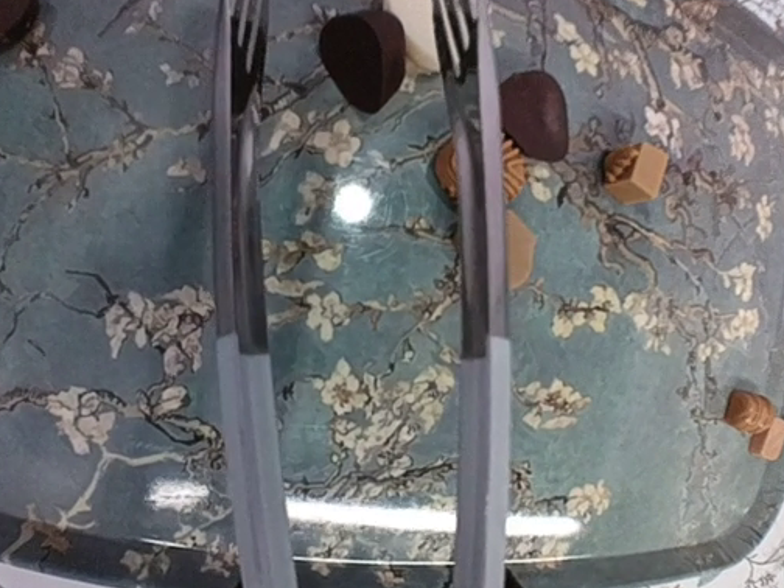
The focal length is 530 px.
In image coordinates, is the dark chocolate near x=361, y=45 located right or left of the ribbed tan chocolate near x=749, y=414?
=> left
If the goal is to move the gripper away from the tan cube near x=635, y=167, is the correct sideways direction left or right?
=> left
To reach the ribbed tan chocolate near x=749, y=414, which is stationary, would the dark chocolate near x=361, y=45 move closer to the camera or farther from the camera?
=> farther
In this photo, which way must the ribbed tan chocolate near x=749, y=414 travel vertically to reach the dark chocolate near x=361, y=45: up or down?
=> up
